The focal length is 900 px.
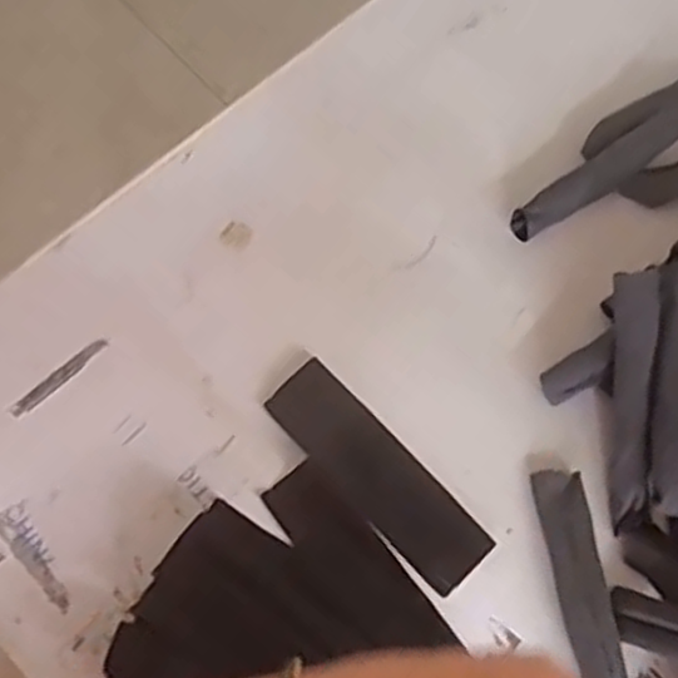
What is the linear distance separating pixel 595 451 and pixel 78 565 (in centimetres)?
37.3

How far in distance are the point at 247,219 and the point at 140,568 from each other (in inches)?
10.51

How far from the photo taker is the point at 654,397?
1.963 feet

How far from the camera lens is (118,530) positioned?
652mm

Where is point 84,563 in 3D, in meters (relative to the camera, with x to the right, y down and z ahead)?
(-0.174, 0.155, 0.649)

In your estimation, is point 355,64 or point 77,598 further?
point 355,64

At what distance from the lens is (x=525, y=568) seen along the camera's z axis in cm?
62.4

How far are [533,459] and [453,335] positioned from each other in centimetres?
10.9

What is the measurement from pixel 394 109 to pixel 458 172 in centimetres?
7.4

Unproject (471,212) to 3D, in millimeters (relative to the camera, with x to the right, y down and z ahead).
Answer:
(105, -100, 699)

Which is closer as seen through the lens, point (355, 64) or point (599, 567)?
point (599, 567)

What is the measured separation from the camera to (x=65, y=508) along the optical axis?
2.168 feet

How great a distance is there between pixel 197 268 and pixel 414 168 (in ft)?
0.613

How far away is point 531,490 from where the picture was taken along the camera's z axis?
25.27 inches

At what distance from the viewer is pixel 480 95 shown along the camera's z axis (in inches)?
28.77

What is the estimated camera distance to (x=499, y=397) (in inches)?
26.09

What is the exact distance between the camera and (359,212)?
27.70 inches

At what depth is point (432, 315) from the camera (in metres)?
0.677

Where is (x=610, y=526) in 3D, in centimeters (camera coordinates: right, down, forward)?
(19.1, 13.2, 62.1)

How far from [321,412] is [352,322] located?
72 millimetres

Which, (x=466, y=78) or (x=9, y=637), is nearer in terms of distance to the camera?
(x=9, y=637)
